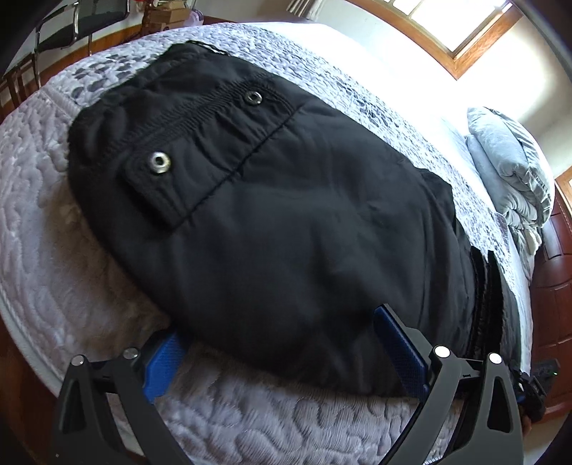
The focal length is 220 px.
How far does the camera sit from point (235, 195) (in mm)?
102

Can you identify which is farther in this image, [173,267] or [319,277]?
[319,277]

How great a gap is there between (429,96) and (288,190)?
2093mm

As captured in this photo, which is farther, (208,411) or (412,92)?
(412,92)

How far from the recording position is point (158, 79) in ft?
0.319

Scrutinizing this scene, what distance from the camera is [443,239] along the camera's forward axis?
15.1 centimetres

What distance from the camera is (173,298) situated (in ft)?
0.251

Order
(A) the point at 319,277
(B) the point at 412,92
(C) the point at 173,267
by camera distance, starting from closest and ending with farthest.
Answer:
(C) the point at 173,267 → (A) the point at 319,277 → (B) the point at 412,92

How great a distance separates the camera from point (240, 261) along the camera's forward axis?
92mm

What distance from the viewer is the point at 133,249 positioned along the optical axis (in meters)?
0.073

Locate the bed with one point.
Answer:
(54, 258)

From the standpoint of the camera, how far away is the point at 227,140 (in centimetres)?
10.7

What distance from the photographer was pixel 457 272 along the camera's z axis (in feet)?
0.491

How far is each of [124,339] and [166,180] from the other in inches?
3.35

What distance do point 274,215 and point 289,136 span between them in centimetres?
5.7

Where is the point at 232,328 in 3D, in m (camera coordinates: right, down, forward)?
(-0.022, 0.035, 0.084)

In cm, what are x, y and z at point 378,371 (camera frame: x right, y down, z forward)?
(5.6, 7.8, 10.8)

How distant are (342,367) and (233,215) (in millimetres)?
95
